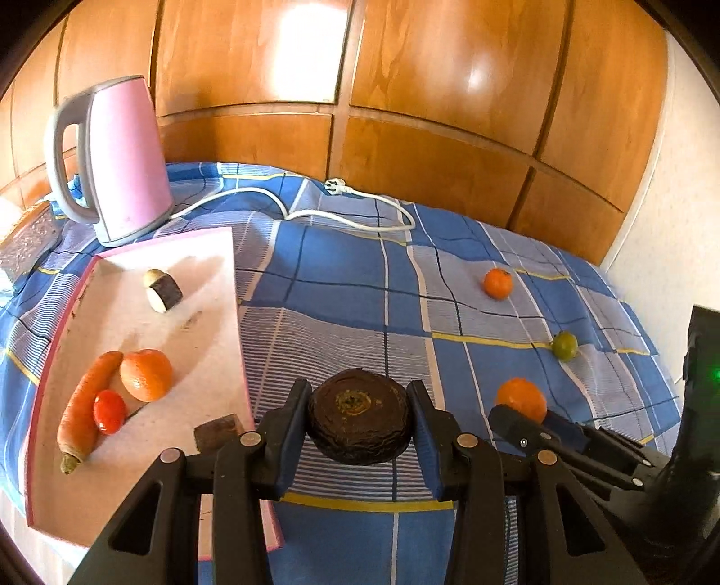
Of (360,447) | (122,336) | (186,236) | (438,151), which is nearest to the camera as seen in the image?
(360,447)

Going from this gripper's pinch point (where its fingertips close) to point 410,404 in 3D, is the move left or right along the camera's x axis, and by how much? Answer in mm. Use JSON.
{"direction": "right", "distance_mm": 21}

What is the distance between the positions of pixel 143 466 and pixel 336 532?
12.9 centimetres

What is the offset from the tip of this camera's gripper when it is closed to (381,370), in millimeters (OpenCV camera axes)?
(20, 11, 87)

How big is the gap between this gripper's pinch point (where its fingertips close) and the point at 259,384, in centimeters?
9.1

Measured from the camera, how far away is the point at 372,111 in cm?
38.0

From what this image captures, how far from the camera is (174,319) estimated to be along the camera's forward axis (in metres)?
0.209

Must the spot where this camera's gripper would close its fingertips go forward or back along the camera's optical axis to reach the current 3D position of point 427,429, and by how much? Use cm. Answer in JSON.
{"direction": "back", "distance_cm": 4.7}

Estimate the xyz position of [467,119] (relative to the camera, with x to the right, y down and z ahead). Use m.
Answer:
(0.195, -0.342, 0.373)

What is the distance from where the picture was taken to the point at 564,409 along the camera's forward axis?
20.2cm

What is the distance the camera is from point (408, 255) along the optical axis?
1.099 ft

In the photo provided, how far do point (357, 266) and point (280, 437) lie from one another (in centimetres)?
24.3

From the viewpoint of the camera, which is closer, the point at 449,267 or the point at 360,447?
the point at 360,447

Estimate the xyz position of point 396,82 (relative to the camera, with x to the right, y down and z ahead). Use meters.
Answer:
(0.064, -0.381, 0.336)

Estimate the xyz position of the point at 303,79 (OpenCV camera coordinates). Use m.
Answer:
(-0.089, -0.388, 0.332)

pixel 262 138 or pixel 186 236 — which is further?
pixel 262 138

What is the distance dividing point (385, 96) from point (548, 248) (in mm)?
444

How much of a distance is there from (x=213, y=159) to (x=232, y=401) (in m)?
0.473

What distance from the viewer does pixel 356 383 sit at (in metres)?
0.108

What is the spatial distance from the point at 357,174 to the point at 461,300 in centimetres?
31.0

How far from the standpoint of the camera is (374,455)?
0.091m

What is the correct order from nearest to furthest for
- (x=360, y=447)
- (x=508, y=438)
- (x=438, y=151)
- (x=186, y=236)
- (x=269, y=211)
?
(x=360, y=447)
(x=508, y=438)
(x=186, y=236)
(x=269, y=211)
(x=438, y=151)

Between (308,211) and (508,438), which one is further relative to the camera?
(308,211)

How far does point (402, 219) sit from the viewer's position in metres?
0.416

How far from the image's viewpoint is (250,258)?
0.957 feet

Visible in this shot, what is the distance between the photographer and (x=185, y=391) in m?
0.166

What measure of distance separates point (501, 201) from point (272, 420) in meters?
0.579
